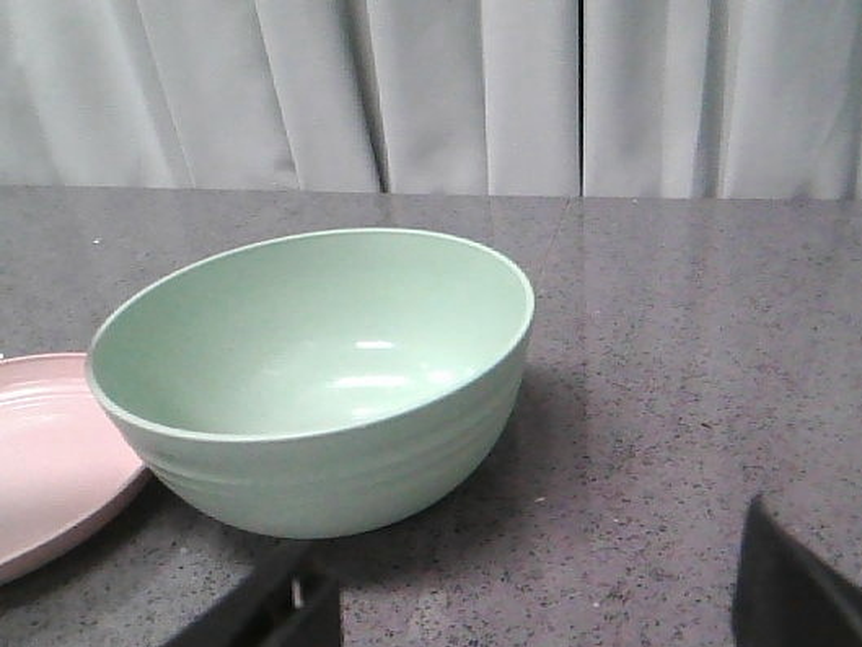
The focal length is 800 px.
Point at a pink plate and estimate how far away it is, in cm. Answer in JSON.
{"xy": [70, 473], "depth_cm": 43.2}
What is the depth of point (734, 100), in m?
0.696
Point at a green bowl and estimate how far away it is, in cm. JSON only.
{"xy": [310, 383], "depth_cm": 46.0}
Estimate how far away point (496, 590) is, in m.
0.353
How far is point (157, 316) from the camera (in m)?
0.405
